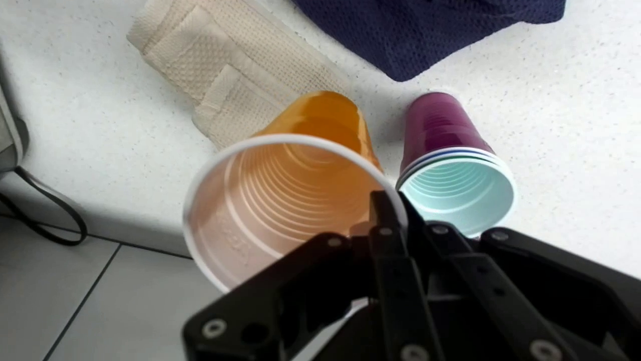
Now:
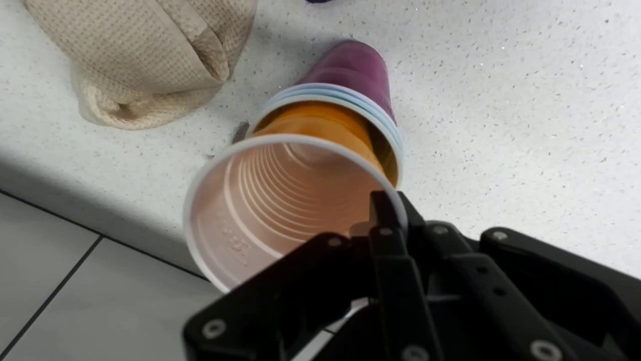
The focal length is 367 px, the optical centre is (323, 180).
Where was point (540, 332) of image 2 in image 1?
on the gripper
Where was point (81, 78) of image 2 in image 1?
hidden
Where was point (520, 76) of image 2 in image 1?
[575, 89]
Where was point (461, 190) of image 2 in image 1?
[540, 181]
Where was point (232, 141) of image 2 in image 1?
hidden
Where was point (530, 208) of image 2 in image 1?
[605, 184]
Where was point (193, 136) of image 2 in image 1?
hidden
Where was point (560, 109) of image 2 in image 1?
[616, 105]
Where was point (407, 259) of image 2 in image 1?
on the gripper
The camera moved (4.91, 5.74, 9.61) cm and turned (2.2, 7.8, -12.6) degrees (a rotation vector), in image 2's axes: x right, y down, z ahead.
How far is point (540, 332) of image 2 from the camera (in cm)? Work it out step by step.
Same point in image 1: it moves with the camera, so can't triangulate
Depth ≈ 7.3 cm
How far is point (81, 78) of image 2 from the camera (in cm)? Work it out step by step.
Same point in image 1: hidden, so can't triangulate
Depth ≈ 29.8 cm
